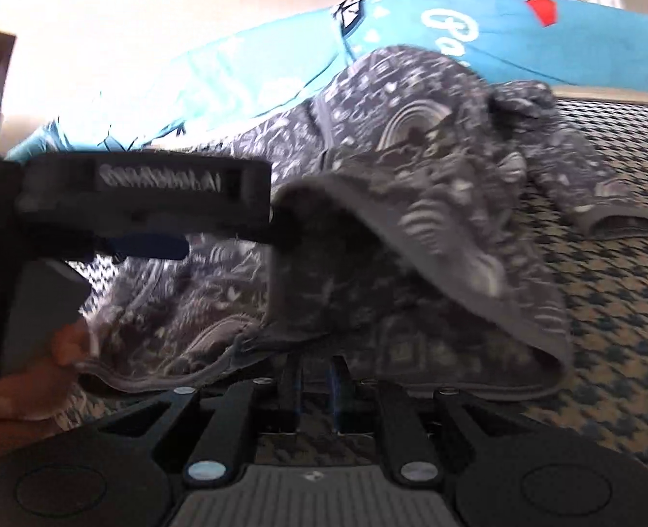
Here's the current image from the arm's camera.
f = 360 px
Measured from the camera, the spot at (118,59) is 817 millimetres away.
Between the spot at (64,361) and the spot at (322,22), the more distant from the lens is the spot at (322,22).
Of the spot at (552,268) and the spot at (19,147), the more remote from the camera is the spot at (19,147).
